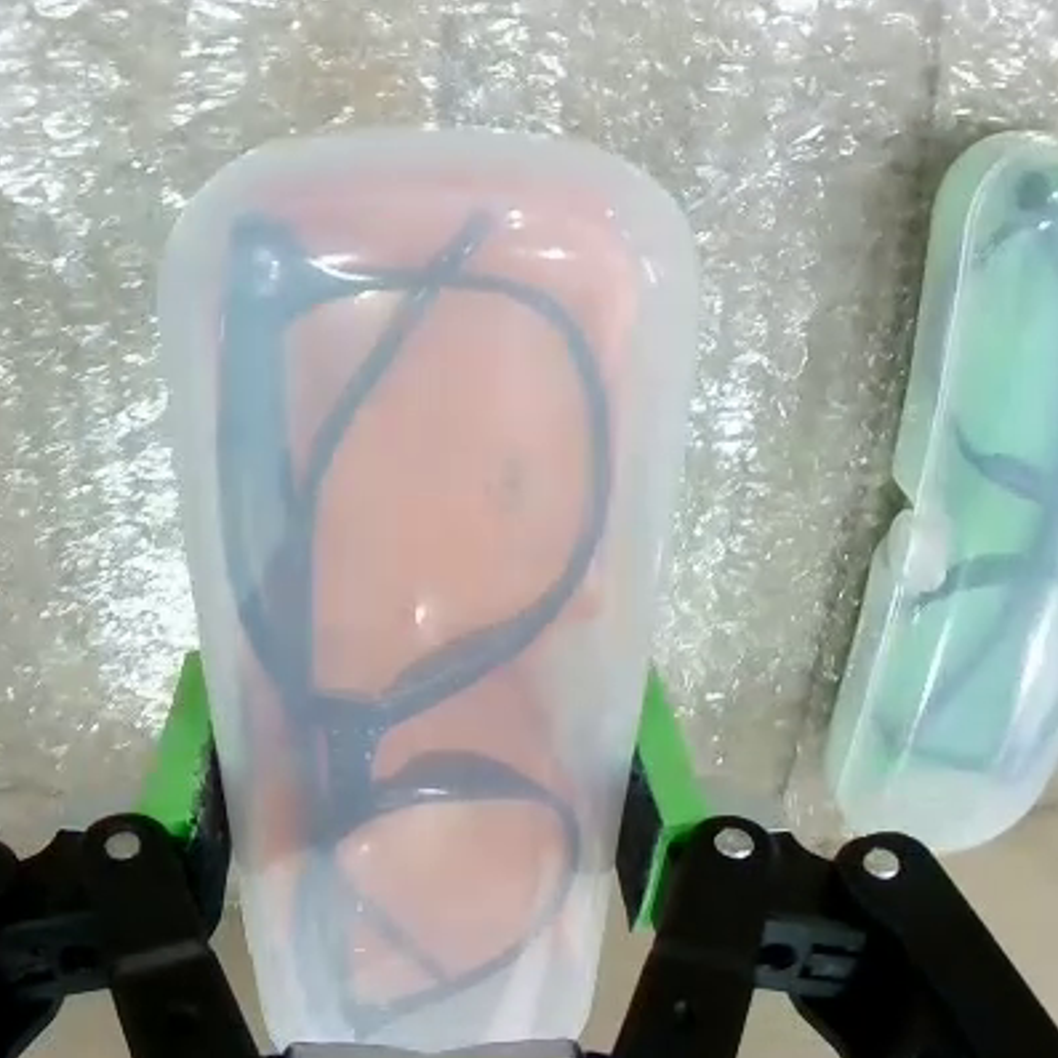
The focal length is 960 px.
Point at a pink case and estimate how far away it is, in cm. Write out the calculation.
Position in the image: (427, 587)
Edge pixels: (193, 591), (656, 591)
Size in pixels = 656 - 193 = 463 px
Real size ≈ 5.6 cm
Depth = focal length * real size / size in pixels = 960 * 5.6 / 463 = 11.6 cm
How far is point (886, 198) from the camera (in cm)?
16.2
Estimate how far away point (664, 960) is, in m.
0.082
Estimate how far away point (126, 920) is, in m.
0.088
